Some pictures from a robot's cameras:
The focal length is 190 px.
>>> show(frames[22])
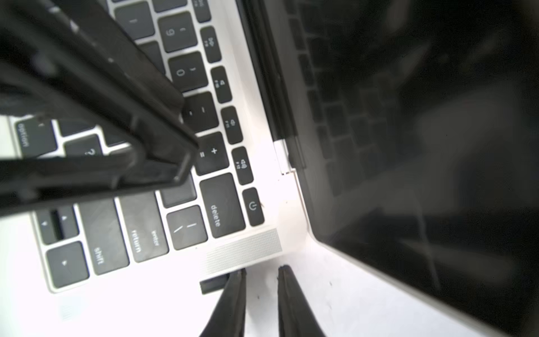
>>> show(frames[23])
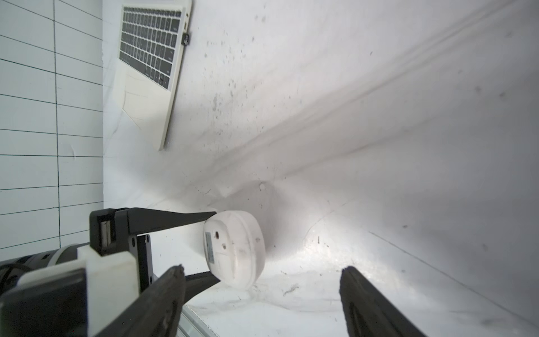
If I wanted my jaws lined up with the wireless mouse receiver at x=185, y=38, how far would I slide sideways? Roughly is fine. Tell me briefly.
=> Roughly 0.11 metres left for the wireless mouse receiver at x=185, y=38.
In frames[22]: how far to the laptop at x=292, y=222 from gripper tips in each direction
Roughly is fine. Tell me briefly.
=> You'd move 0.01 metres right, 0.02 metres up and 0.01 metres forward.
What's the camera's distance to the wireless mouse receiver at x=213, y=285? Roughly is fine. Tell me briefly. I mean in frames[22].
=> About 0.10 metres.
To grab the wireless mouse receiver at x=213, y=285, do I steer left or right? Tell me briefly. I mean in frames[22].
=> left
